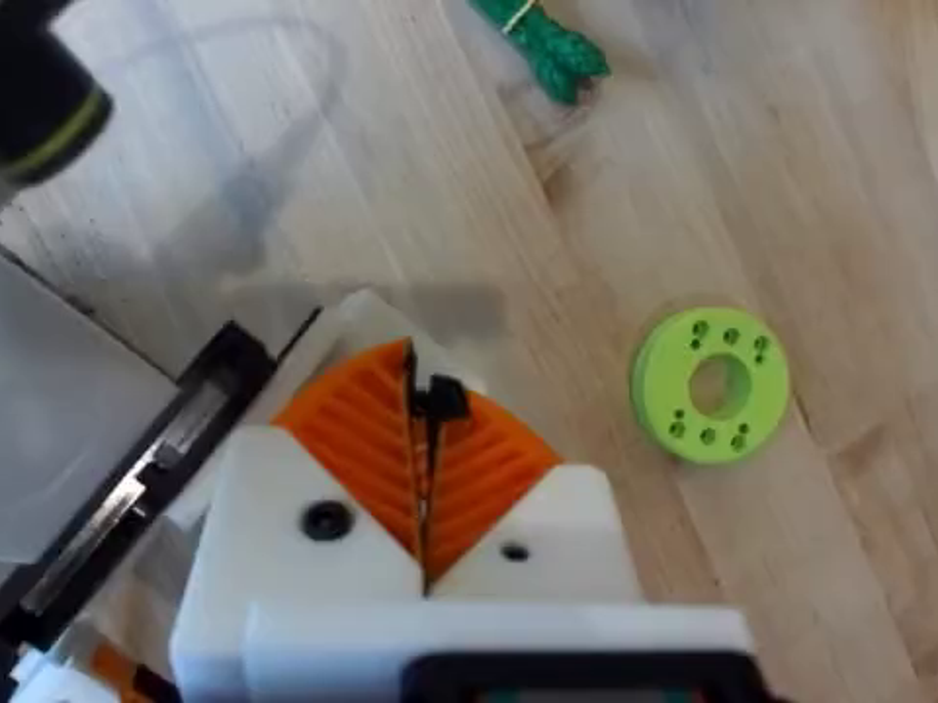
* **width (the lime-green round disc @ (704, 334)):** 90 mm
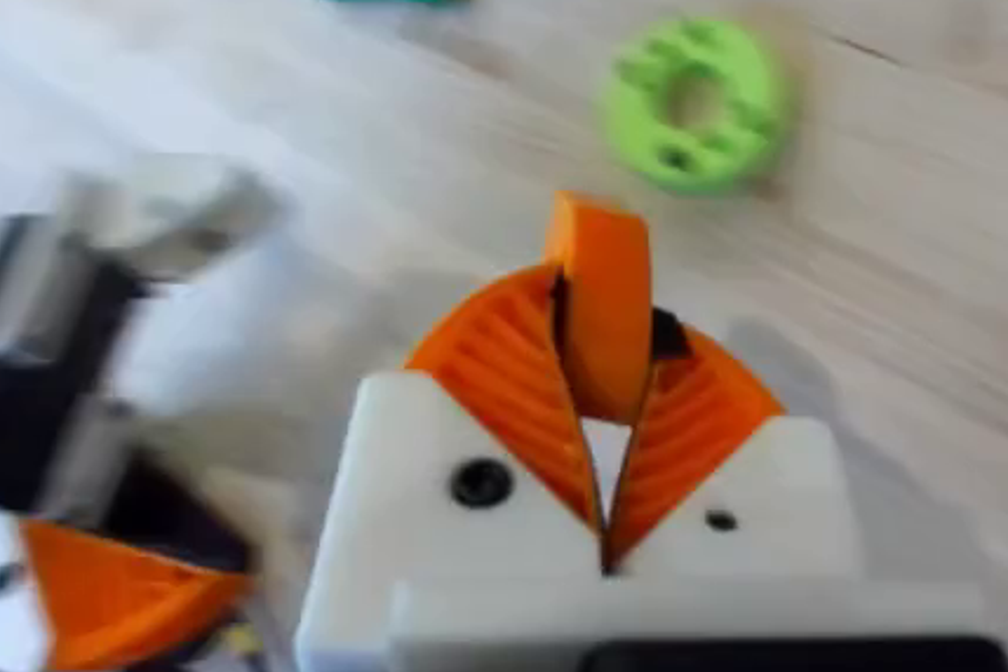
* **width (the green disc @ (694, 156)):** 90 mm
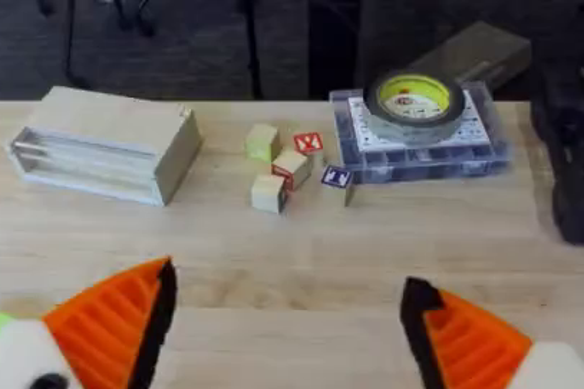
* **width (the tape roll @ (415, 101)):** 105 mm
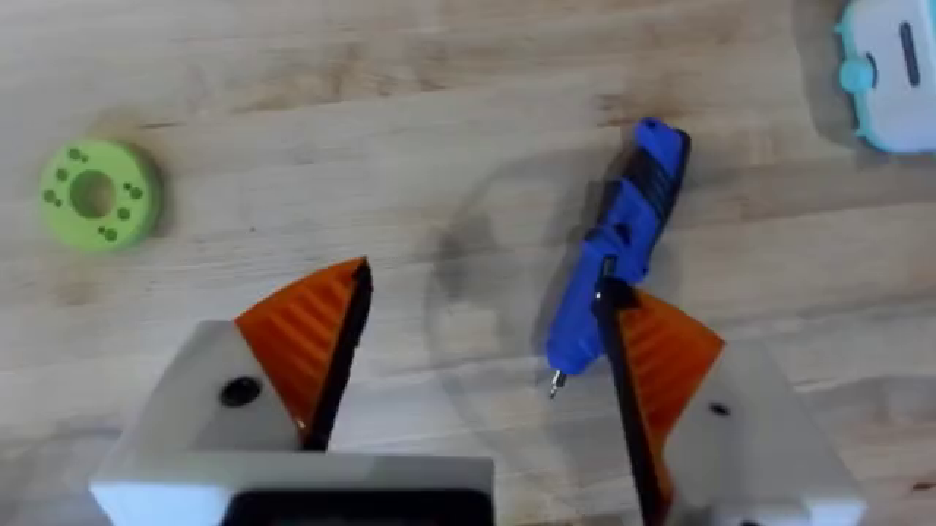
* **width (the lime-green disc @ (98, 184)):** 92 mm
